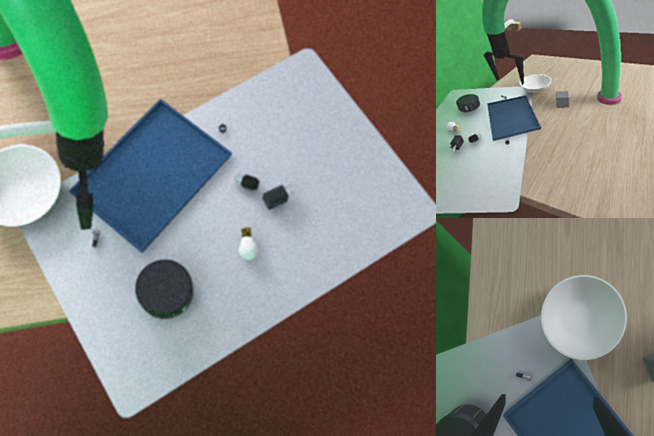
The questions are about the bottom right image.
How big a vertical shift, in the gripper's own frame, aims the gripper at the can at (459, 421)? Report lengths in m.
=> down 0.066 m
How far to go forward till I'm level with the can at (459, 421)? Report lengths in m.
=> 0.038 m
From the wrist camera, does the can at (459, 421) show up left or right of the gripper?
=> left
